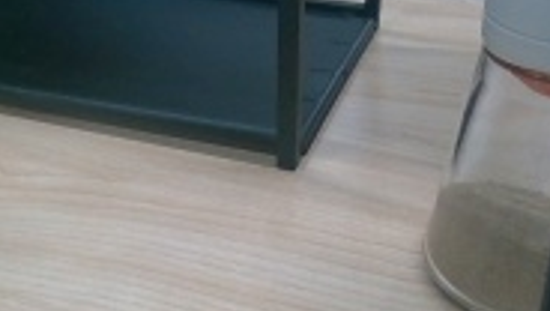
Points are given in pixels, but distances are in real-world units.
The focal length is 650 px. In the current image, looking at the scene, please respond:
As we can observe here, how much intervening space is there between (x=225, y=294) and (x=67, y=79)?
0.707 feet

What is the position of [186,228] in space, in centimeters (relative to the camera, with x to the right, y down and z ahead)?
(-4.3, 3.6, 31.3)

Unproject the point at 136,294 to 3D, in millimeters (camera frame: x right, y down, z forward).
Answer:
(-60, 60, 274)

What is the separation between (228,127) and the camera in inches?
14.54

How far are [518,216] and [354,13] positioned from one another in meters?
0.308

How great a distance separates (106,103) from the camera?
1.291 feet

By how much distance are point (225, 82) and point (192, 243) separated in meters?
0.144

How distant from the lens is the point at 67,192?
336 mm

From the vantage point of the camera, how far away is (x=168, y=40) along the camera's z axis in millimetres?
476

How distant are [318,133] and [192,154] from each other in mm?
77

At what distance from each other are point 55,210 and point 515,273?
0.705ft

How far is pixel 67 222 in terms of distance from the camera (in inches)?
12.37

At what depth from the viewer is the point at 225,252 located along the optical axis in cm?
29.8

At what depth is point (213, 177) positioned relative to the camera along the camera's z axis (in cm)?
35.0

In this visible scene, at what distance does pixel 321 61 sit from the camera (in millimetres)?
441

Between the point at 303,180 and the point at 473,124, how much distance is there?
0.125m

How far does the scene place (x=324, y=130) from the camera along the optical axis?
0.396 m

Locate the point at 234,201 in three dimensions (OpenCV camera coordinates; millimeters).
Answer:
(-21, 24, 333)
